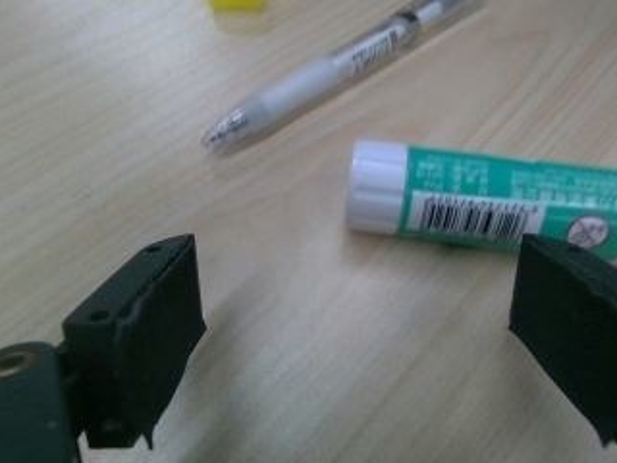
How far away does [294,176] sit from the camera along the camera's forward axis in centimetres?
13.6

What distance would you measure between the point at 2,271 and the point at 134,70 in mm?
88

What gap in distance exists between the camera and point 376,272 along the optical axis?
120mm

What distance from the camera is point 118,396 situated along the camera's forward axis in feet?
0.20

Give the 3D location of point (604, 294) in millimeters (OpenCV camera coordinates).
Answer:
(48, 10, 67)

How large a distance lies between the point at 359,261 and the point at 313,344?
0.03 m

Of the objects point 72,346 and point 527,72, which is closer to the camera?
point 72,346

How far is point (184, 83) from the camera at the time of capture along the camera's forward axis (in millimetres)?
158

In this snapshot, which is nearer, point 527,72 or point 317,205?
point 317,205

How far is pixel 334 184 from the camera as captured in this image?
135mm

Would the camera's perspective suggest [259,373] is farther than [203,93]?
No

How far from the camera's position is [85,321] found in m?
0.06

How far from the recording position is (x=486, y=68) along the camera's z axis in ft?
0.53

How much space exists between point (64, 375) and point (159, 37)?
0.15 metres

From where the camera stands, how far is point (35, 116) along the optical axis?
152 mm

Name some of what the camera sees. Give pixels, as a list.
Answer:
- yellow highlighter (238, 4)
- clear pen (340, 66)

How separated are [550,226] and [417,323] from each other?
4.2 cm

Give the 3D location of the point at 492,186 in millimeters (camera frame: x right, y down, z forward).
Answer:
(46, -11, 103)
